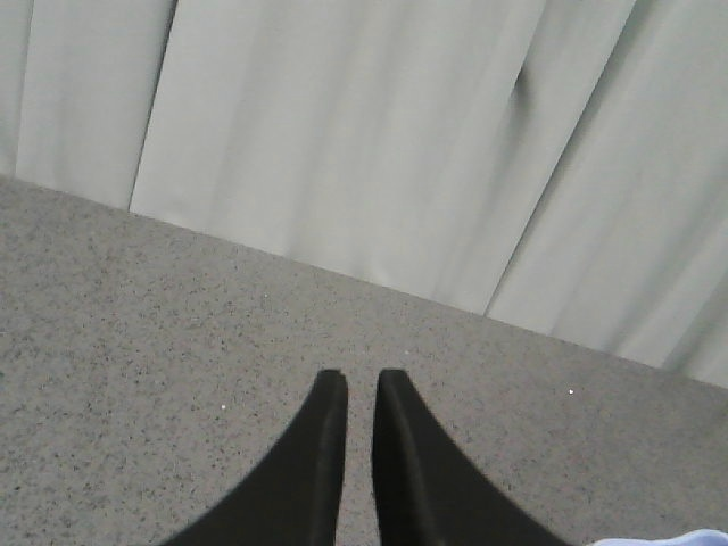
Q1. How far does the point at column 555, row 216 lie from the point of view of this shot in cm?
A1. 63.5 cm

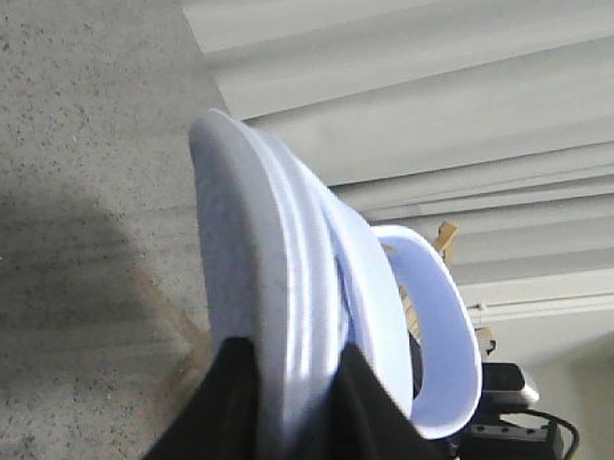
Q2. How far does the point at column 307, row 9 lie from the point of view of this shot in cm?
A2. 65.2 cm

